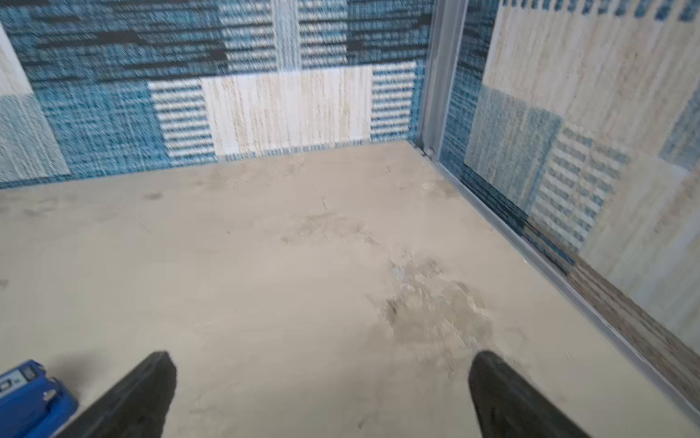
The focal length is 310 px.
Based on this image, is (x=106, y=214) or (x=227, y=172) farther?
(x=227, y=172)

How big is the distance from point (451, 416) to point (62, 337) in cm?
28.2

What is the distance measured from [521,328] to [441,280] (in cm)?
6.4

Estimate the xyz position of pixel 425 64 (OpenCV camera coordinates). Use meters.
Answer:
(0.116, -0.228, 0.482)

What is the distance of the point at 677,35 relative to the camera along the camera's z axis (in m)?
0.230

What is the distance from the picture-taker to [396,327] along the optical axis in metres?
0.246

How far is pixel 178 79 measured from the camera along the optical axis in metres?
0.398

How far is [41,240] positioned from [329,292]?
12.23 inches

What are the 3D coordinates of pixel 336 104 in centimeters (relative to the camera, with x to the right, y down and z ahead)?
(-2.4, -16.9, 47.7)

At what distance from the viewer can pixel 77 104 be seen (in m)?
0.381

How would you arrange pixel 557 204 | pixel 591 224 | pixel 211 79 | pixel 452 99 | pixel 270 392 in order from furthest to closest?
pixel 452 99, pixel 211 79, pixel 557 204, pixel 591 224, pixel 270 392

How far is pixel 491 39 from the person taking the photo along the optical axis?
39.2 cm

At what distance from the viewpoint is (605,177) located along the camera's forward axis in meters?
0.295

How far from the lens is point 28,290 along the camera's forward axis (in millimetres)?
252

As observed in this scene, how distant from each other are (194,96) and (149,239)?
0.214 m

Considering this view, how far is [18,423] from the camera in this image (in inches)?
6.45

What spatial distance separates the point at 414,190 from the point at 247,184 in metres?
0.215

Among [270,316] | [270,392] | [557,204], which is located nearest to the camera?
[270,392]

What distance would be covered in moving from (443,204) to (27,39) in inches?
21.20

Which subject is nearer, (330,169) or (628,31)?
(628,31)

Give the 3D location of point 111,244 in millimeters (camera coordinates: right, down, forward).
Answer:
(-245, 25, 298)

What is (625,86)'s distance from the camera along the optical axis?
266 millimetres

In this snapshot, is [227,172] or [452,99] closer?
[227,172]
